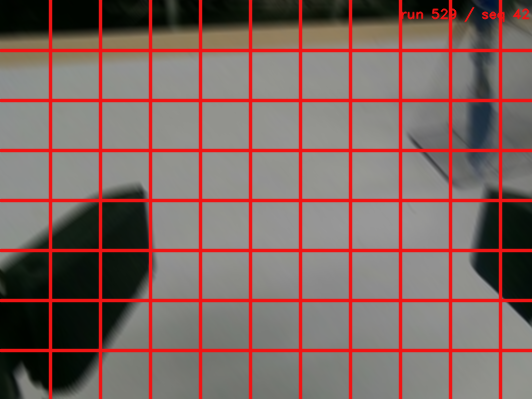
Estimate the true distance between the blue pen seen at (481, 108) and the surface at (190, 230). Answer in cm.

The estimated distance from the surface at (190, 230) to the blue pen seen at (481, 108) is 18.6 centimetres.

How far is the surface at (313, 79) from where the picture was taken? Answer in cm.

In camera coordinates, the surface at (313, 79) has a depth of 32.0 centimetres.

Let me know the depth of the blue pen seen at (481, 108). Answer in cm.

Measured from the camera, the blue pen seen at (481, 108) is 20.9 centimetres away.

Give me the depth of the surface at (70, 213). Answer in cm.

The surface at (70, 213) sits 20.4 centimetres from the camera.

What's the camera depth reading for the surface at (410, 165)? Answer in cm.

The surface at (410, 165) lies at roughly 25.1 centimetres from the camera.

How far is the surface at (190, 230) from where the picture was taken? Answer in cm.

The depth at the surface at (190, 230) is 20.2 centimetres.

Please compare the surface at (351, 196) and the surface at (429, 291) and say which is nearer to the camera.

The nearer to the camera, of the surface at (351, 196) and the surface at (429, 291), is the surface at (429, 291).

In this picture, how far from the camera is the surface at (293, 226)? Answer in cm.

The surface at (293, 226) appears at a camera distance of 20.8 centimetres.

